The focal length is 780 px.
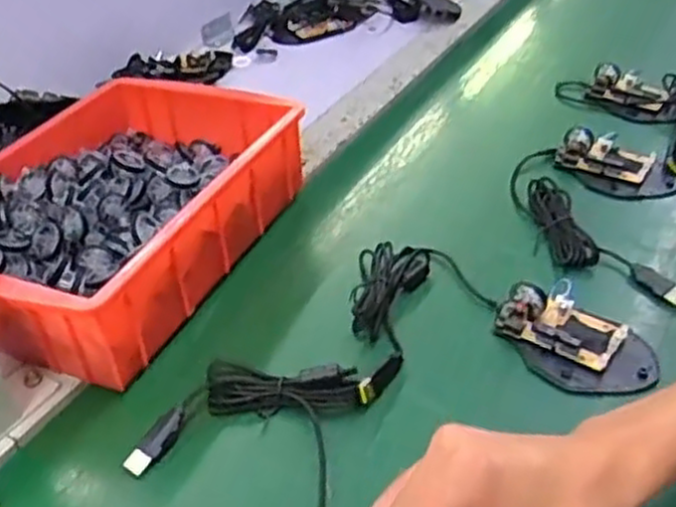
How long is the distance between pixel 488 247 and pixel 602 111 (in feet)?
0.757

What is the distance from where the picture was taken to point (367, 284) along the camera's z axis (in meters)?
0.569

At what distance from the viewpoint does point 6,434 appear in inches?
19.17

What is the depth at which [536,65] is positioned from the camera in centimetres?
89.2

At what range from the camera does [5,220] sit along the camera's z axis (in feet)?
1.864

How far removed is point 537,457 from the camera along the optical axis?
0.355 m

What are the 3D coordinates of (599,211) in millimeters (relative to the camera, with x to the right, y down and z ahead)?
(216, -35, 644)

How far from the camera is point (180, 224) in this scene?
0.542m

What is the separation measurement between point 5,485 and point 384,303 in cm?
26.6

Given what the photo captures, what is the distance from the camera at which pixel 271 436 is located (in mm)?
477

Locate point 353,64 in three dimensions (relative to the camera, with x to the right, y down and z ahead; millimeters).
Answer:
(19, -237, 973)

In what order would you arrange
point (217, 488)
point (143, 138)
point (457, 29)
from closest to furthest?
point (217, 488) → point (143, 138) → point (457, 29)

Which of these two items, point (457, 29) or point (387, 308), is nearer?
point (387, 308)

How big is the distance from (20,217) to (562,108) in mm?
537

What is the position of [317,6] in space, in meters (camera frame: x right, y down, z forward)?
(-0.027, -0.330, 1.038)

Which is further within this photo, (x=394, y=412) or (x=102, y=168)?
(x=102, y=168)

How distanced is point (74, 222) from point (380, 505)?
1.021ft

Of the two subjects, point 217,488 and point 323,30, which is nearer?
point 217,488

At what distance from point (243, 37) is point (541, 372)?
2.114 ft

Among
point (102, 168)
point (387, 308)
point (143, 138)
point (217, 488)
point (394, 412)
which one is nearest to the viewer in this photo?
point (217, 488)

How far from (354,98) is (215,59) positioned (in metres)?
0.197

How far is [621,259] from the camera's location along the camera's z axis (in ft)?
1.944

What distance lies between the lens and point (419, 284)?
591mm
